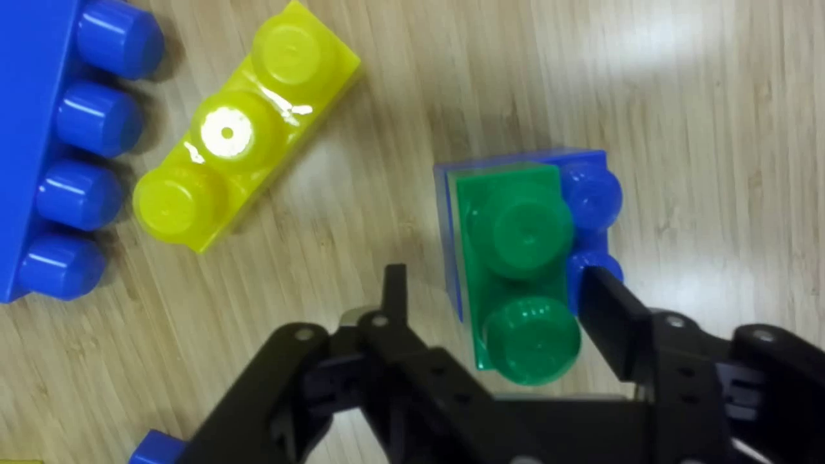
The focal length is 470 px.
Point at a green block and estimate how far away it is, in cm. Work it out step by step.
Position in the image: (511, 211)
Endpoints: (507, 166), (528, 384)
Size in the image = √((528 - 507)² + (384 - 166)²) = 219 px
Real size ≈ 6.3 cm
Distance from the camera = focal length × real size / size in the image = 470 × 6.3 / 219 = 13.5 cm
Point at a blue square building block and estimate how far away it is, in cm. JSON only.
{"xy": [591, 189], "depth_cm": 15.9}
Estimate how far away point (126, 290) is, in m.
0.22
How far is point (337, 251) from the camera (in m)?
0.22
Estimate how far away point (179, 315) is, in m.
0.22
